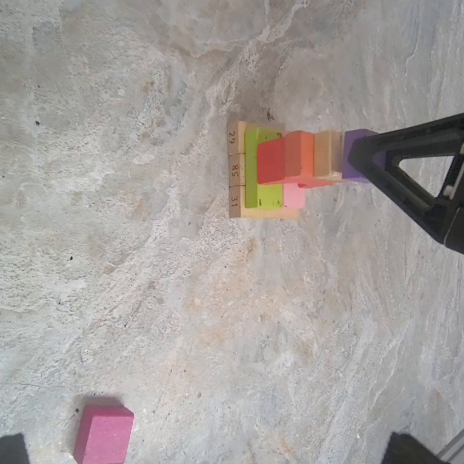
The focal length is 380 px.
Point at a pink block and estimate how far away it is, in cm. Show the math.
Location: (101, 447)
Edge pixels: (79, 431), (128, 442)
Size in the image = sqrt((128 - 79)^2 + (442 - 431)^2) = 50 px
Physical size ≈ 3.2 cm
Distance = focal length * physical size / size in the image = 380 * 3.2 / 50 = 24.3 cm
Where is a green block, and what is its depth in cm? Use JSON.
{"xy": [261, 194], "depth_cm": 31.1}
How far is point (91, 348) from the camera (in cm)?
25.1
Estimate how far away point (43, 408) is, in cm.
23.3
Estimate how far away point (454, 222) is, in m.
0.210
